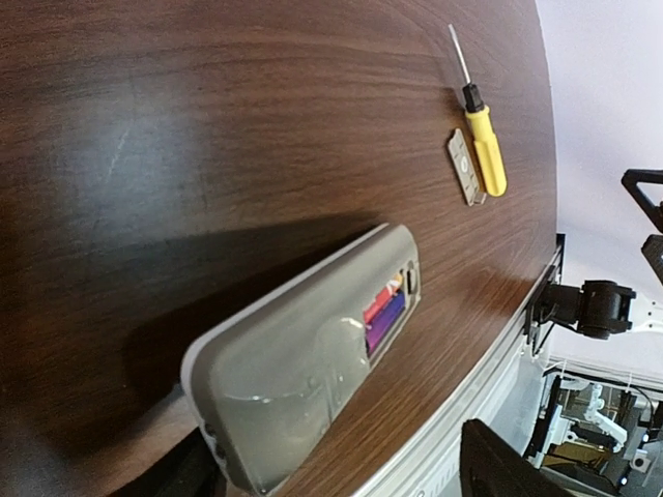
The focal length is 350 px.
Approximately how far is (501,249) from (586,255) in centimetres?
44.7

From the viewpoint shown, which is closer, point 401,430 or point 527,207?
point 401,430

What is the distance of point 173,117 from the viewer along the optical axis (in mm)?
94

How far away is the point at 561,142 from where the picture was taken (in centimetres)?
57.3

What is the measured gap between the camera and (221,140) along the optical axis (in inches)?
4.25

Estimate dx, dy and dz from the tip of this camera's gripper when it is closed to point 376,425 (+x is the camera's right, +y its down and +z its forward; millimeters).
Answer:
(20, 48, 102)

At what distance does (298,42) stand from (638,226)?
0.718 meters

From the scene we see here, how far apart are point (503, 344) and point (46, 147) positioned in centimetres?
43.4

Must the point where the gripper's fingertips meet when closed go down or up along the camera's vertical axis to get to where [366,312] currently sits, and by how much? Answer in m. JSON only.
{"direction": "up", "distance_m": 0.035}

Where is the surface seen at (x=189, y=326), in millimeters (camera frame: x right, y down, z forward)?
(-50, 22, 107)

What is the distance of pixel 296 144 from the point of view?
13.1 centimetres

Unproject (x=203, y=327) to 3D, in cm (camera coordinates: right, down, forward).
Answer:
(-4.7, 2.3, 11.1)

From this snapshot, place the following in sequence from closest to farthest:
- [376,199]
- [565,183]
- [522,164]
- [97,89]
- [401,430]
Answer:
[97,89], [376,199], [401,430], [522,164], [565,183]

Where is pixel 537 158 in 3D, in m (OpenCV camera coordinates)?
(0.280, -0.143, 0.432)

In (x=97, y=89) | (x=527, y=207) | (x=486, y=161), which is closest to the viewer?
(x=97, y=89)

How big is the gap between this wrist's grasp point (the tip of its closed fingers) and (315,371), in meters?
0.024

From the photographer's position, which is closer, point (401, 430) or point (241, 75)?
point (241, 75)

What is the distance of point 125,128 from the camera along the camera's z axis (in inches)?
3.31

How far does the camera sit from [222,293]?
11.5cm

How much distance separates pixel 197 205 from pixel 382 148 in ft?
0.334

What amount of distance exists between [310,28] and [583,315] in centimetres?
52.4

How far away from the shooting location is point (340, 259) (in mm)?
117

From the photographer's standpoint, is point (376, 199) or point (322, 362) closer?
point (322, 362)

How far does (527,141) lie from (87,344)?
47.3cm

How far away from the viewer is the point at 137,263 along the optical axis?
92 millimetres

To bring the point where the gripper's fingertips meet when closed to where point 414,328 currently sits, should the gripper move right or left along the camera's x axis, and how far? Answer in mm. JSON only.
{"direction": "right", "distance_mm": 45}

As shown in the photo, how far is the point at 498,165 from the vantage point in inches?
10.13
